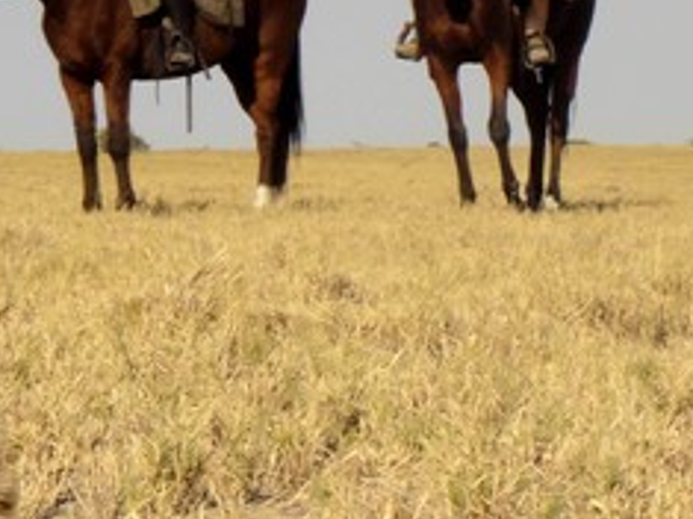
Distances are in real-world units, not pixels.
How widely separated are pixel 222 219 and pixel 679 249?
5050 millimetres

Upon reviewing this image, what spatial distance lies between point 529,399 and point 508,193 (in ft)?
46.9

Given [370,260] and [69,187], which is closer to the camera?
[370,260]

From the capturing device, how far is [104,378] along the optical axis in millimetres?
8011

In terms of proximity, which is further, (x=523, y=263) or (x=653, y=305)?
(x=523, y=263)

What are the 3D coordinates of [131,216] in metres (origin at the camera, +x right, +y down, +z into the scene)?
(-2.10, -0.42, 18.40)

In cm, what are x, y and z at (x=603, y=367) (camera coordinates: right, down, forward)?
(119, 50, 852)

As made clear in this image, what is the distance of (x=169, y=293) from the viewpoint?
10.2 metres

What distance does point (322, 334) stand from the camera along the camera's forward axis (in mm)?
9426

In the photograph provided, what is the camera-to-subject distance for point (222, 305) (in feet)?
32.9

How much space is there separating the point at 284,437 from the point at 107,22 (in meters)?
13.6

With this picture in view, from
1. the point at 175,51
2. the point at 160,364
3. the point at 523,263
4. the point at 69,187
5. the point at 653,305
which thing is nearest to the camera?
the point at 160,364

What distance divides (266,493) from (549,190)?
15.9 meters

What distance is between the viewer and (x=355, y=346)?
9.09 metres

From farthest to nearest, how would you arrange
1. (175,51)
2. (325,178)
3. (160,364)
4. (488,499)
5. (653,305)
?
(325,178), (175,51), (653,305), (160,364), (488,499)

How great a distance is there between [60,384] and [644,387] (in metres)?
2.47

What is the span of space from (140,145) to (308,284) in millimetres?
49279

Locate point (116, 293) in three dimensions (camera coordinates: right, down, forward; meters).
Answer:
(-1.27, 0.19, 10.44)

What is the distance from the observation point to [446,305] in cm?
1045

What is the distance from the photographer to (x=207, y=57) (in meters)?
21.0

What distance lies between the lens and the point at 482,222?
1795cm

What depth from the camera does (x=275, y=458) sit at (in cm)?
667

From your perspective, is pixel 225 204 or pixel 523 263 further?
pixel 225 204
